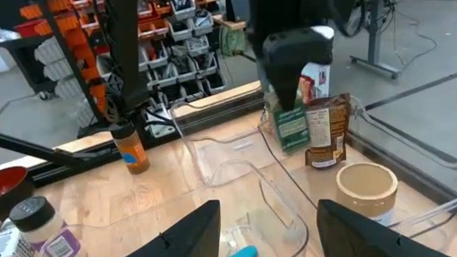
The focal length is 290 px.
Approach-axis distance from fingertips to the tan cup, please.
178 mm.
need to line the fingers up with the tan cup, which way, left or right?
Right.
